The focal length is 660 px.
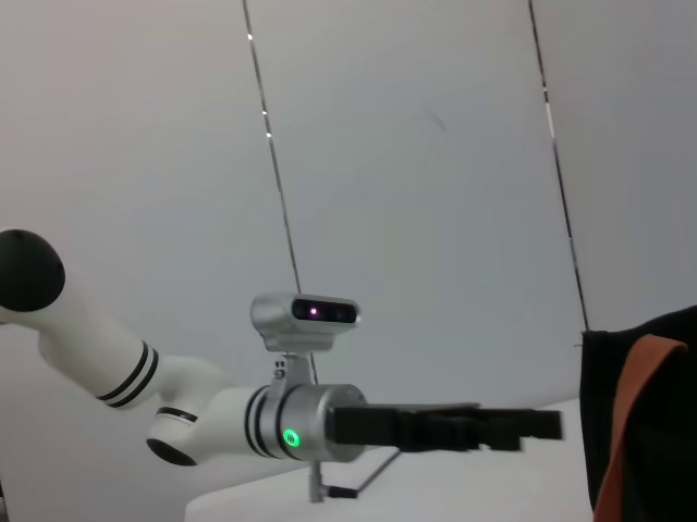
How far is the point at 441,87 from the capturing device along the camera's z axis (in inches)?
35.69

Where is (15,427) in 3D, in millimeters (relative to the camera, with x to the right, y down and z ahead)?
(-414, 202, 811)

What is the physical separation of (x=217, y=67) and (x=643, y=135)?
1.905 feet

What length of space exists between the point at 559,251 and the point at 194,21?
0.58 meters

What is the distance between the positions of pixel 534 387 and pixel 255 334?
40.2 centimetres

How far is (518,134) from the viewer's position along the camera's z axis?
3.045 ft

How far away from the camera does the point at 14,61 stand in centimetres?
80.8

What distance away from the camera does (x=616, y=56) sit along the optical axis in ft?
2.98

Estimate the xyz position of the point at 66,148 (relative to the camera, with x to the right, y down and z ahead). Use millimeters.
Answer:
(-356, -141, 820)

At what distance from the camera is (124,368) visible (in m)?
0.57

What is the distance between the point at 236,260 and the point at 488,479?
1.342 ft

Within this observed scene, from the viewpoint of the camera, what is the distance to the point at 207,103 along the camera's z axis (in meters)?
0.85

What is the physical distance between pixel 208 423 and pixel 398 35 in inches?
22.89

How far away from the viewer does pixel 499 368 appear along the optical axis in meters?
0.93

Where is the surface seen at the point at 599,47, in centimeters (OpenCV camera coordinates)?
(33.2, -29.4, 90.8)

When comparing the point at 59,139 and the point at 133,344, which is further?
the point at 59,139

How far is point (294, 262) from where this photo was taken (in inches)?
34.47

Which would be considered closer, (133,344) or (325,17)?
(133,344)

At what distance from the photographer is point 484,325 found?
92.6cm

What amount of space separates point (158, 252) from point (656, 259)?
678mm
